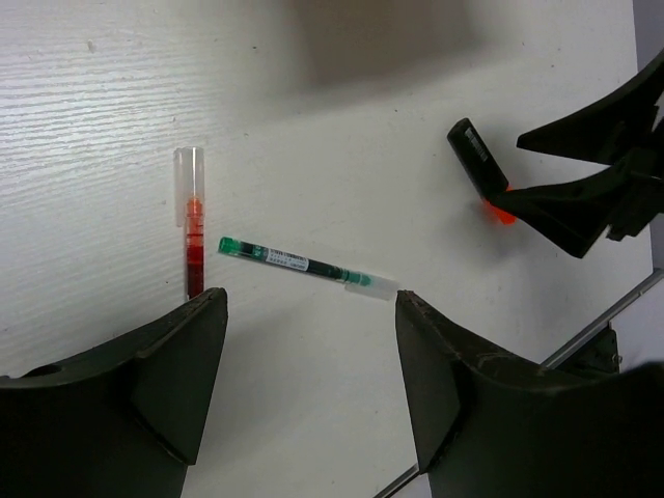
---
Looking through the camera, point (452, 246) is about 35 cm away.
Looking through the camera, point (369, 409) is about 31 cm away.
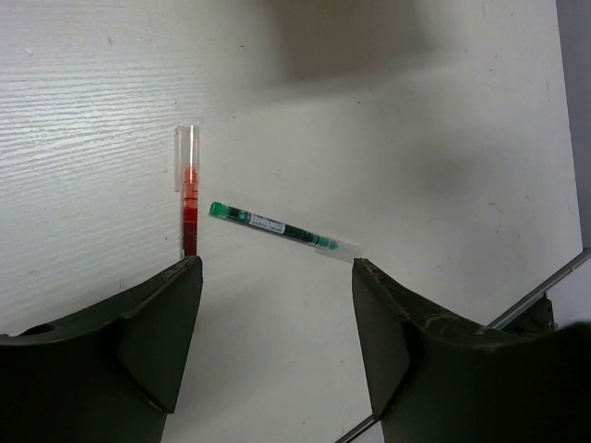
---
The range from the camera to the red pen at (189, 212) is 24 cm.
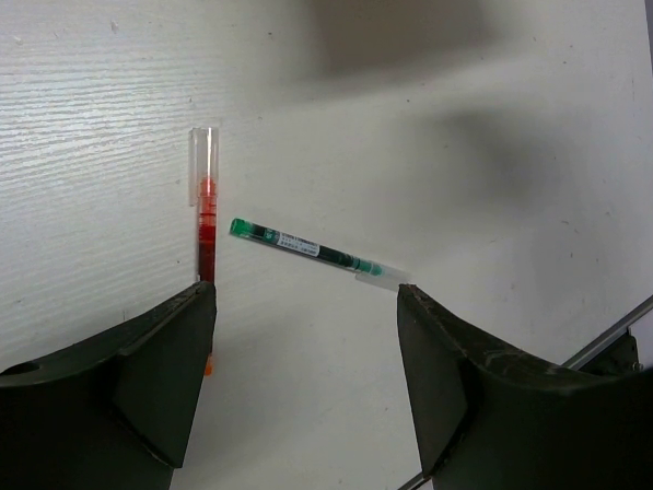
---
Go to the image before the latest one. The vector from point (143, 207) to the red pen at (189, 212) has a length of 3 cm.
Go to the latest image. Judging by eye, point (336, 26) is 29 cm from the camera.
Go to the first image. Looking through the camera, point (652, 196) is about 24 cm away.
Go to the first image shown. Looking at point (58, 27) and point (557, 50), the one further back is point (557, 50).
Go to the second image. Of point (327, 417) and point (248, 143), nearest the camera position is point (248, 143).
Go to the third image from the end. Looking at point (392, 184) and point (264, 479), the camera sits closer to point (264, 479).
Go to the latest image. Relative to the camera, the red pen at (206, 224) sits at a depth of 24 cm.
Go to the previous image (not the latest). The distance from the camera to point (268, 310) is 28 cm.
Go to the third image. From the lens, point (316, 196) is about 29 cm away.
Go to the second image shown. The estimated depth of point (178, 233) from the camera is 25 cm.
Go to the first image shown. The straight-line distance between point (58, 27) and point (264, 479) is 29 cm.
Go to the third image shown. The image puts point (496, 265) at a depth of 38 cm.
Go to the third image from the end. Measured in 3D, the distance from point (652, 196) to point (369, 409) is 24 cm.
